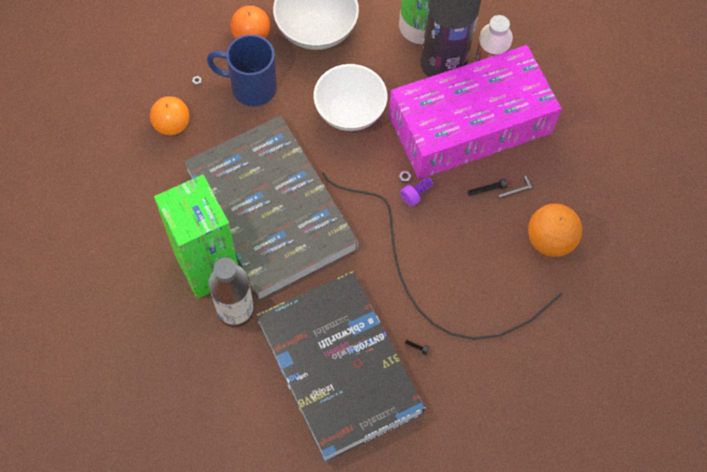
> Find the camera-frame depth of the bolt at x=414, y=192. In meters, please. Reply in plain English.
The bolt at x=414, y=192 sits about 1.57 m away.
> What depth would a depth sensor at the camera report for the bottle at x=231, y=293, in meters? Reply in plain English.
Approximately 1.39 m.
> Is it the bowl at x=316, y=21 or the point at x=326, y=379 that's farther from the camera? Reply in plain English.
Farther: the bowl at x=316, y=21
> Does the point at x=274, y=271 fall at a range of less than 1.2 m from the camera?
no
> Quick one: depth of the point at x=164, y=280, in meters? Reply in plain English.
That's 1.54 m.
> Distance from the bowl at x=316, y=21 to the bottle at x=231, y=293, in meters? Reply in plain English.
About 0.55 m.
